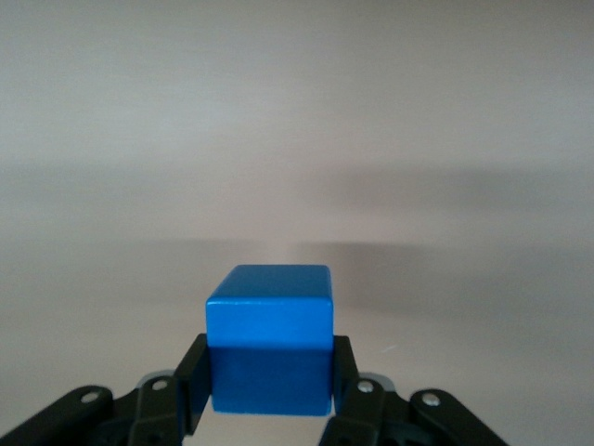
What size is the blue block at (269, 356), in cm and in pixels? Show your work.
Actual size ≈ 6.3 cm
Opposite edges: (269, 265), (269, 414)
Apparent size = 414 − 265 = 149 px
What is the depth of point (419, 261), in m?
0.27
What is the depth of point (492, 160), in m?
0.25
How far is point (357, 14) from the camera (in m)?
0.24
